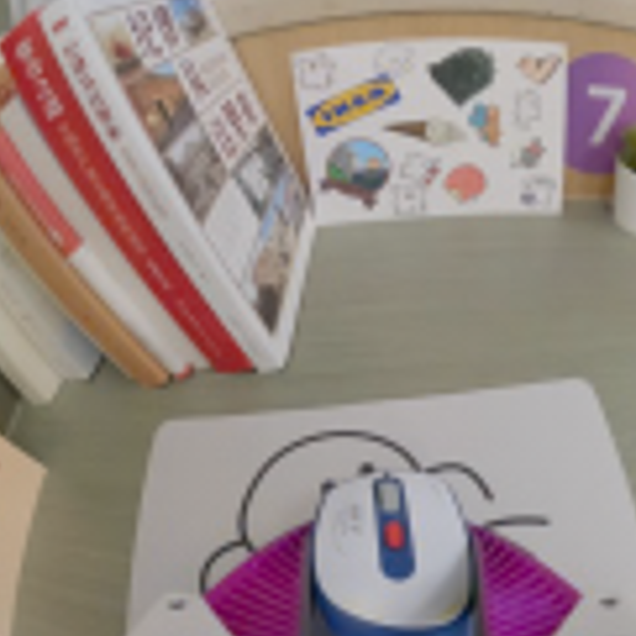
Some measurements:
- Would you say the spot at <191, 123> sits under 10 cm away from the camera?
- No.
- Tell me if the spot at <281, 254> is farther away than the spot at <191, 607>.
- Yes.
- In this picture, how far from the camera is the spot at <381, 354>?
- 27.5 cm.
- In three-dimensional space, how far apart are the spot at <191, 607> and the spot at <197, 76>?
- 26.6 cm.
